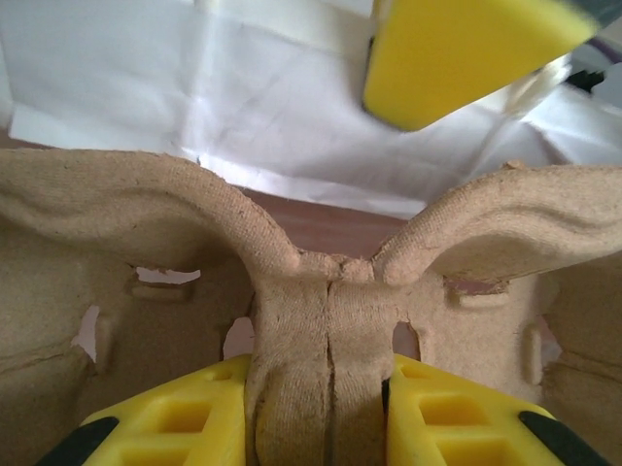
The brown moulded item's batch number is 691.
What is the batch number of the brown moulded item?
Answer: Batch number 691
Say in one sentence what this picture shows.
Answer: Two yellow gripper fingers sit on either side of the middle ridge of a brown moulded pulp carrier, with a yellow object and white sheet-like material behind it.
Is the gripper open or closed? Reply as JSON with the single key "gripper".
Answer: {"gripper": "open"}
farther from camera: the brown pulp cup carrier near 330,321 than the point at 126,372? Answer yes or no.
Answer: No
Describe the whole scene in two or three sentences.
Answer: A brown moulded pulp carrier with slots in its hollows fills most of the view, and yellow gripper fingers with dark tips reach in from the bottom on both sides of its central ridge. Behind it is creased white material on a brownish surface. A blurry yellow object with a smooth side is at the upper right.
